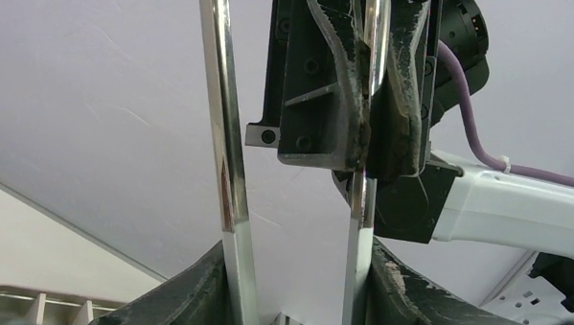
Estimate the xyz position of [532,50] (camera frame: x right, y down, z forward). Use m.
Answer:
(0.356, -0.162, 0.592)

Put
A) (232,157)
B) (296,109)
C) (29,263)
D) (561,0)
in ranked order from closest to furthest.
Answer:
1. (232,157)
2. (296,109)
3. (29,263)
4. (561,0)

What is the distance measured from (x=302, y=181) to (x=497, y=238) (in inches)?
14.89

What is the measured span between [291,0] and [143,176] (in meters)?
0.547

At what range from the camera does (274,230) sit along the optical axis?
67.8cm

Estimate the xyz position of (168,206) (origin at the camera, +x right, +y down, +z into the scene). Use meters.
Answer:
(-0.191, 0.072, 0.674)

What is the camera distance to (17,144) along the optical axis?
65.9cm

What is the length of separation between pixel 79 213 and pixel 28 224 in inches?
3.66

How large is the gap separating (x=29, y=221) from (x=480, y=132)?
0.650 m

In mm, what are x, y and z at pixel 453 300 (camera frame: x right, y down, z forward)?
(35, 29, 84)

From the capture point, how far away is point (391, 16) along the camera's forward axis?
0.409 feet

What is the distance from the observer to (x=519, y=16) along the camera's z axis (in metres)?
0.583

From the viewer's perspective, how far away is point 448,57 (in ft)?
0.808

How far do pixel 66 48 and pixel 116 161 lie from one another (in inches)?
6.98

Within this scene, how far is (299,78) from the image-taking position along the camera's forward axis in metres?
0.156

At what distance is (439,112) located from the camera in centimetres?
26.6

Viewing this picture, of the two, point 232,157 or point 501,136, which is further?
point 501,136

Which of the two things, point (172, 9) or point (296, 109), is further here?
point (172, 9)

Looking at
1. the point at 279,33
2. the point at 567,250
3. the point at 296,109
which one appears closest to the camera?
the point at 296,109

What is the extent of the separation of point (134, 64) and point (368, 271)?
23.78 inches

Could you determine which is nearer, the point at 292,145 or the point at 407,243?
the point at 292,145

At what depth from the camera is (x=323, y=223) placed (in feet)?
2.207

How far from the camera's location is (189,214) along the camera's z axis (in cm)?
67.5
